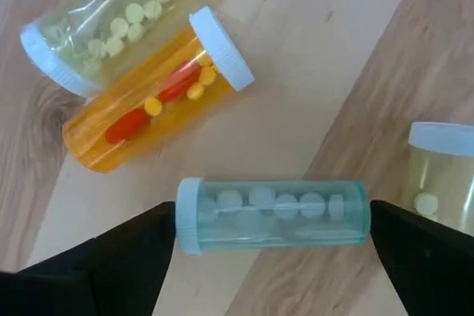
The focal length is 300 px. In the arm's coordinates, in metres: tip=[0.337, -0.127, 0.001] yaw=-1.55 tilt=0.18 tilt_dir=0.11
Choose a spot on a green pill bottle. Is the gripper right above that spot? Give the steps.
Green pill bottle: at (272, 213)
Spot straight below the gripper: (275, 215)
Offset right in the image ≈ -0.002 m
Offset up in the image ≈ 0.004 m
Image right, in the arm's axes = (cos(yaw), sin(yaw)) = (cos(-1.55), sin(-1.55)) = (0.021, -1.000)
Image up, in the arm's axes = (-sin(yaw), cos(yaw)) = (1.000, 0.021)
Move = offset right × image right + offset up × image up = -0.002 × (0.021, -1.000) + 0.004 × (1.000, 0.021) = (0.004, 0.002) m
Goal = tip + move = (0.337, -0.127) + (0.004, 0.002) = (0.341, -0.125) m
Distance to move = √(0.004² + 0.002²) = 0.004 m
Lined up (within 0.02 m)? 0.004 < 0.02, so yes
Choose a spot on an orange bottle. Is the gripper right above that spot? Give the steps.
Orange bottle: at (155, 93)
Spot straight below the gripper: (275, 215)
Offset right in the image ≈ -0.041 m
Offset up in the image ≈ 0.044 m
Image right, in the arm's axes = (cos(yaw), sin(yaw)) = (cos(-1.55), sin(-1.55)) = (0.021, -1.000)
Image up, in the arm's axes = (-sin(yaw), cos(yaw)) = (1.000, 0.021)
Move = offset right × image right + offset up × image up = -0.041 × (0.021, -1.000) + 0.044 × (1.000, 0.021) = (0.043, 0.042) m
Goal = tip + move = (0.337, -0.127) + (0.043, 0.042) = (0.380, -0.085) m
Distance to move = √(0.043² + 0.042²) = 0.060 m
Lined up (within 0.02 m)? 0.060 ≥ 0.02, so no
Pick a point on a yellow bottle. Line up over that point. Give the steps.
Yellow bottle: at (102, 35)
Spot straight below the gripper: (275, 215)
Offset right in the image ≈ -0.056 m
Offset up in the image ≈ 0.061 m
Image right, in the arm's axes = (cos(yaw), sin(yaw)) = (cos(-1.55), sin(-1.55)) = (0.021, -1.000)
Image up, in the arm's axes = (-sin(yaw), cos(yaw)) = (1.000, 0.021)
Move = offset right × image right + offset up × image up = -0.056 × (0.021, -1.000) + 0.061 × (1.000, 0.021) = (0.060, 0.057) m
Goal = tip + move = (0.337, -0.127) + (0.060, 0.057) = (0.397, -0.070) m
Distance to move = √(0.060² + 0.057²) = 0.083 m
Lined up before the move (within 0.02 m)? 0.083 ≥ 0.02, so no
